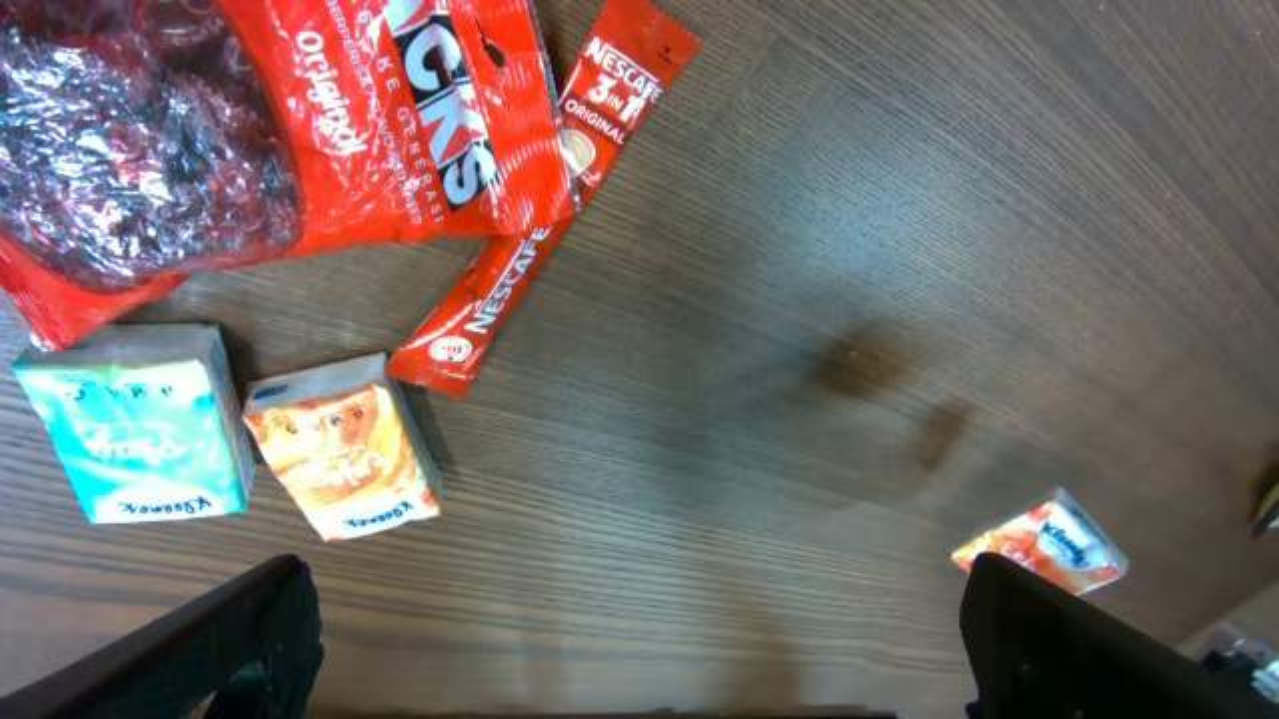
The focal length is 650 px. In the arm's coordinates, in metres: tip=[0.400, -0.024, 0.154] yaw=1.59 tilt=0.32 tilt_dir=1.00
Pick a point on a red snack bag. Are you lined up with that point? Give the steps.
Red snack bag: pixel (360, 120)
Spot straight below the gripper: (518, 202)
Error right in the picture ≈ -0.038 m
Error up in the picture ≈ 0.034 m
Picture right, in the arm's axes = (cos(yaw), sin(yaw)) = (cos(1.59), sin(1.59)) = (-0.019, 1.000)
Picture up, in the arm's axes = (-sin(yaw), cos(yaw)) = (-1.000, -0.019)
Move = error right × picture right + error up × picture up = -0.038 × (-0.019, 1.000) + 0.034 × (-1.000, -0.019) = (-0.033, -0.039) m
New position = tip + move = (0.400, -0.024) + (-0.033, -0.039) = (0.367, -0.063) m
Length of the move = √((-0.033)² + (-0.039)²) = 0.051 m
Lined up (within 0.02 m)? 0.051 ≥ 0.02, so no
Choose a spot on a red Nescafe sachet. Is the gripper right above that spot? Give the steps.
Red Nescafe sachet: pixel (540, 200)
Spot straight below the gripper: (518, 202)
Error right in the picture ≈ 0.008 m
Error up in the picture ≈ 0.000 m
Picture right, in the arm's axes = (cos(yaw), sin(yaw)) = (cos(1.59), sin(1.59)) = (-0.019, 1.000)
Picture up, in the arm's axes = (-sin(yaw), cos(yaw)) = (-1.000, -0.019)
Move = error right × picture right + error up × picture up = 0.008 × (-0.019, 1.000) + 0.000 × (-1.000, -0.019) = (0.000, 0.008) m
New position = tip + move = (0.400, -0.024) + (0.000, 0.008) = (0.400, -0.016) m
Length of the move = √(0.000² + 0.008²) = 0.008 m
Lined up (within 0.02 m)? 0.008 < 0.02, so yes
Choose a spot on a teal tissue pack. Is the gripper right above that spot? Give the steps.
Teal tissue pack: pixel (136, 424)
Spot straight below the gripper: (518, 202)
Error right in the picture ≈ -0.131 m
Error up in the picture ≈ -0.060 m
Picture right, in the arm's axes = (cos(yaw), sin(yaw)) = (cos(1.59), sin(1.59)) = (-0.019, 1.000)
Picture up, in the arm's axes = (-sin(yaw), cos(yaw)) = (-1.000, -0.019)
Move = error right × picture right + error up × picture up = -0.131 × (-0.019, 1.000) + (-0.060) × (-1.000, -0.019) = (0.062, -0.130) m
New position = tip + move = (0.400, -0.024) + (0.062, -0.130) = (0.462, -0.154) m
Length of the move = √(0.062² + (-0.130)²) = 0.144 m
Lined up (within 0.02 m)? 0.144 ≥ 0.02, so no
